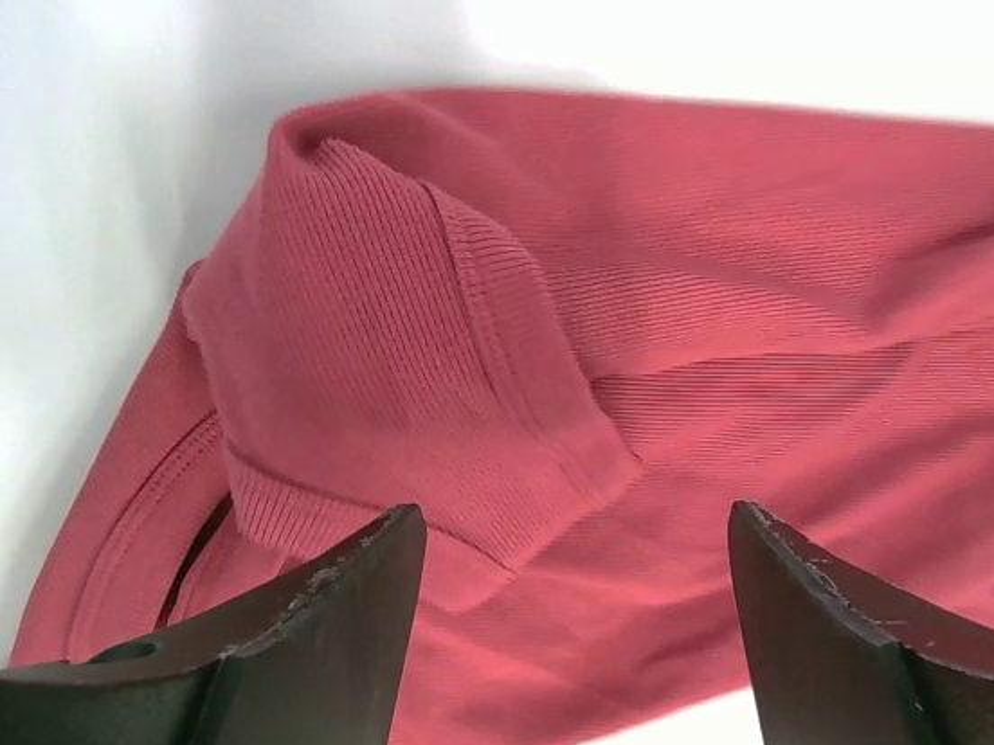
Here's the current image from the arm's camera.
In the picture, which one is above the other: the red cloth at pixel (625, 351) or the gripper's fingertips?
The red cloth at pixel (625, 351)

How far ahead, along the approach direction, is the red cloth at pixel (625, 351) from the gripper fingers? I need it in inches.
~3.1 in

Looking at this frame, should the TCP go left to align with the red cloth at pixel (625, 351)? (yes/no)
No

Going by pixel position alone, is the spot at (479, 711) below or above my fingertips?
Below

